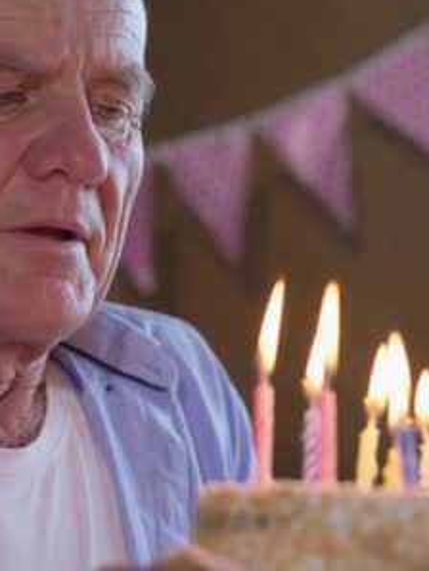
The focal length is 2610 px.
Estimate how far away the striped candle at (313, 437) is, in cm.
109.7
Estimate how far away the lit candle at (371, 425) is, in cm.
110.1
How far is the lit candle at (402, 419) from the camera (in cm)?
108.8
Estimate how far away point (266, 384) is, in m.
1.08
